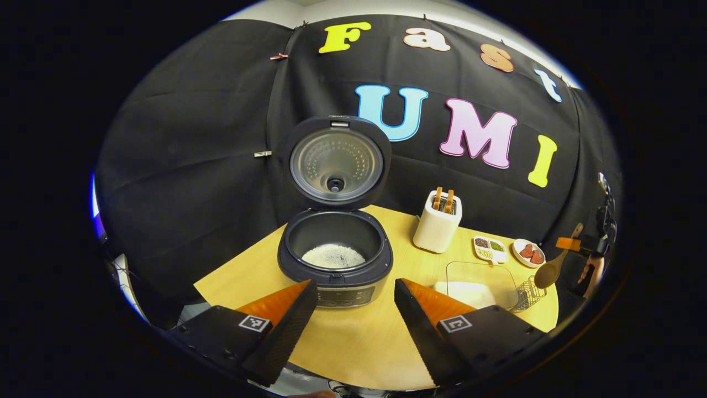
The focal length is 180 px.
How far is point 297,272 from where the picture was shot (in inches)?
10.66

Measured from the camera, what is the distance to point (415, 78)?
56.1cm

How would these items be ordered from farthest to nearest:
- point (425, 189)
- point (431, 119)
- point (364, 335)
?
1. point (425, 189)
2. point (431, 119)
3. point (364, 335)

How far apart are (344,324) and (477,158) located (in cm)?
82.6

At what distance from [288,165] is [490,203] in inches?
33.37

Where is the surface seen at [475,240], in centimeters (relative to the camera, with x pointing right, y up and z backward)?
(48.2, -17.3, -58.9)

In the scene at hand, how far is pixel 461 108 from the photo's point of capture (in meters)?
0.552

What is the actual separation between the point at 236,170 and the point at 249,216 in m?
0.317

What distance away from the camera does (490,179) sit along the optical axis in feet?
2.058

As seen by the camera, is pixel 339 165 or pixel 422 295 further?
pixel 339 165

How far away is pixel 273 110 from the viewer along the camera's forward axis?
784 millimetres

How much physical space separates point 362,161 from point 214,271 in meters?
0.546

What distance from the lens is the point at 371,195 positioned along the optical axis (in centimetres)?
43.3

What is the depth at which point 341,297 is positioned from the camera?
0.276 meters

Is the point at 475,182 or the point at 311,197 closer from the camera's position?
the point at 311,197

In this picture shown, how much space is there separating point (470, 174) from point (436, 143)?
22.0cm

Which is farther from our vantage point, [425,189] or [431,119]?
[425,189]

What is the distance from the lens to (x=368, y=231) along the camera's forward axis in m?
0.413

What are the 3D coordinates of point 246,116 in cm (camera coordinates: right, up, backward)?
(-57.0, 50.4, -67.3)

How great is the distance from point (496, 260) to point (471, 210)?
31.8 centimetres

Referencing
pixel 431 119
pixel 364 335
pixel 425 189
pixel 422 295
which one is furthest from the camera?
pixel 425 189

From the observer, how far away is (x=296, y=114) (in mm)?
803

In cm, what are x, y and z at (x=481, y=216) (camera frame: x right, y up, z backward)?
(60.9, -7.5, -70.3)
